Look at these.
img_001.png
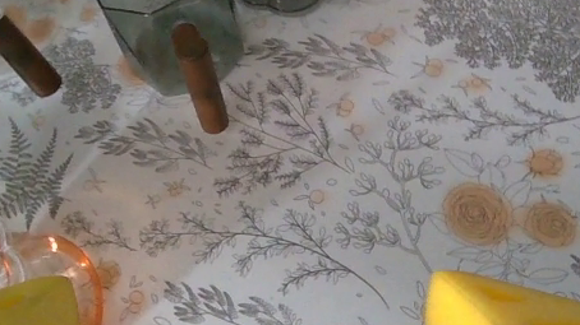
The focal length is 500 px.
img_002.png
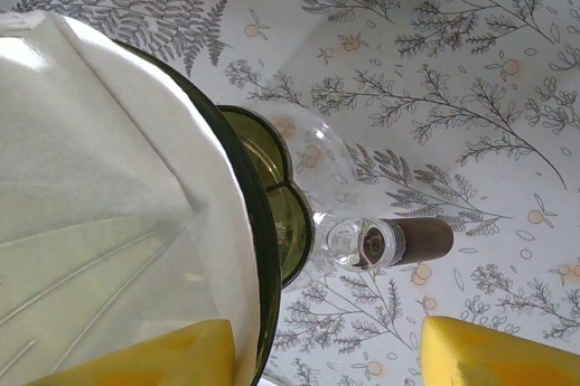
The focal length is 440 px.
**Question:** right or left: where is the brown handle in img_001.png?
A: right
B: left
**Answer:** B

